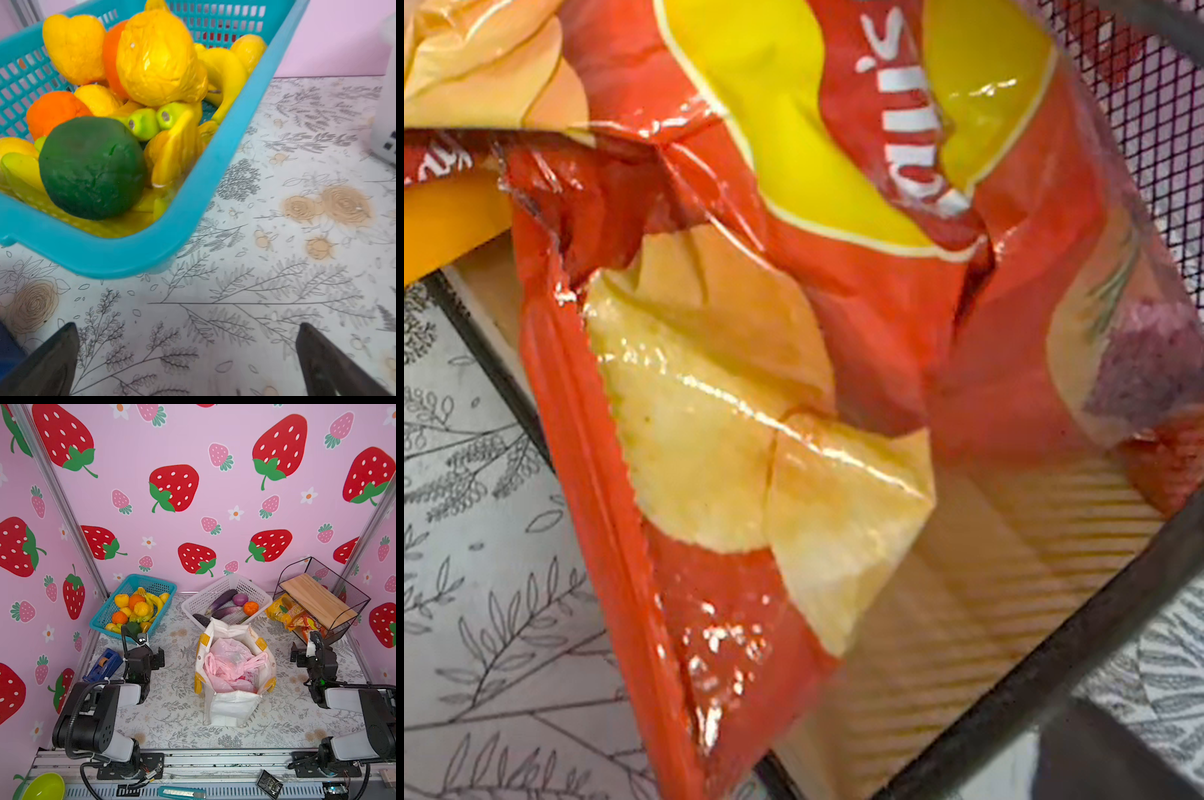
Of the point at (437, 12) and the point at (1088, 383), the shallower in depth is the point at (437, 12).
In this image, the depth of the crisp packet @ (802, 248) is roughly fourteen centimetres.
In camera coordinates, the point at (548, 116) has a depth of thirteen centimetres.
The range from the camera to the point at (665, 184) is fifteen centimetres.
The camera depth at the point at (463, 14) is fourteen centimetres.
